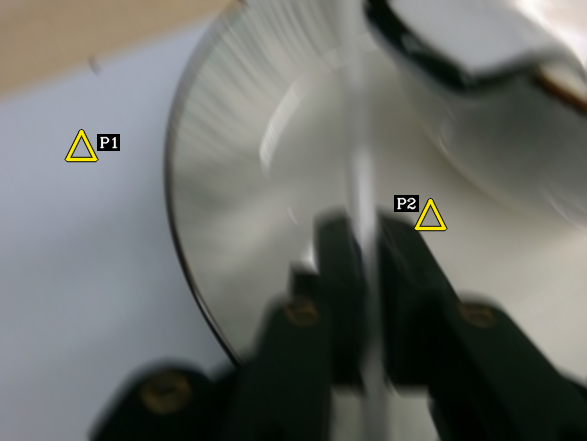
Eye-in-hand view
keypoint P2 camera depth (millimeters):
127
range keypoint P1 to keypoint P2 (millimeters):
125
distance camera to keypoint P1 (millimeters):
152
